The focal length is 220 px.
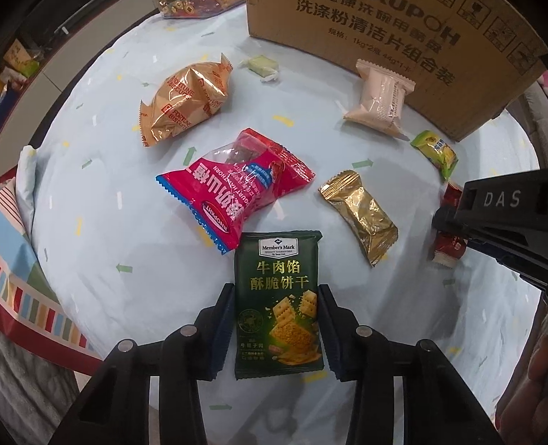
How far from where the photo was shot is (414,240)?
128 mm

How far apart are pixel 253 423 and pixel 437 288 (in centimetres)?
16.0

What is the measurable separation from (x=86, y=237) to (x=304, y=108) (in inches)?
7.72

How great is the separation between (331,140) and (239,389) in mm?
176

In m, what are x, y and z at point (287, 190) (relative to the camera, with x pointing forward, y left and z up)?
(0.129, -0.008, 0.019)

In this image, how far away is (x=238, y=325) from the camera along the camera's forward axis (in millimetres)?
108

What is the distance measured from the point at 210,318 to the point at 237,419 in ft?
0.30

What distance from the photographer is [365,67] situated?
0.13 m

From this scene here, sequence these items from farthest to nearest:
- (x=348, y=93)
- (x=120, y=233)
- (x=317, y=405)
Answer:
(x=348, y=93), (x=120, y=233), (x=317, y=405)

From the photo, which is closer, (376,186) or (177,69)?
(376,186)

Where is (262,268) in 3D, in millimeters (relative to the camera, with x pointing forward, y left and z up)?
(112, 6, -24)

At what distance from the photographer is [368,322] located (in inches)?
4.64

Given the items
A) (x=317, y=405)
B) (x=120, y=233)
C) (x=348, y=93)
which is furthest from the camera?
(x=348, y=93)

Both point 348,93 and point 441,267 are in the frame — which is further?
point 348,93

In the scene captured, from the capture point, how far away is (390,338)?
11.5cm

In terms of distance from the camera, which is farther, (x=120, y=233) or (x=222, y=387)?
(x=120, y=233)

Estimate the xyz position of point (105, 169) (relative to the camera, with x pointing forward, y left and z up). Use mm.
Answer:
(139, 139, 46)

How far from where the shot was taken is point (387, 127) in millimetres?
129

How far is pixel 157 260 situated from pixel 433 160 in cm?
21.4

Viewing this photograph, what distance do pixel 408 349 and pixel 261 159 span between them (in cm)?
11.1

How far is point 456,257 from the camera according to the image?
11.7 centimetres

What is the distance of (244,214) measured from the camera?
0.11 metres

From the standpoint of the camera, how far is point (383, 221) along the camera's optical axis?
124mm
